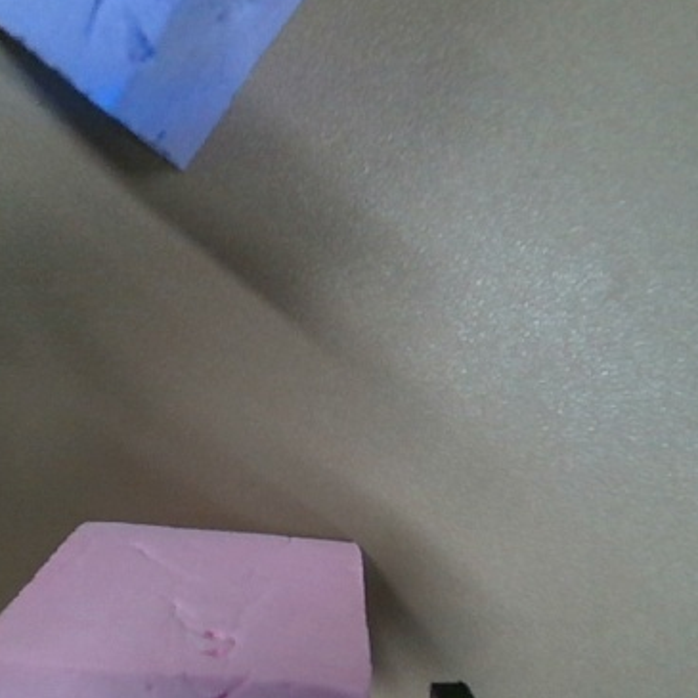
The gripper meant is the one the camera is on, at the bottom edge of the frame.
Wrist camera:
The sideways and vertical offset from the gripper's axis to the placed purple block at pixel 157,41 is 0 cm left and 12 cm up.
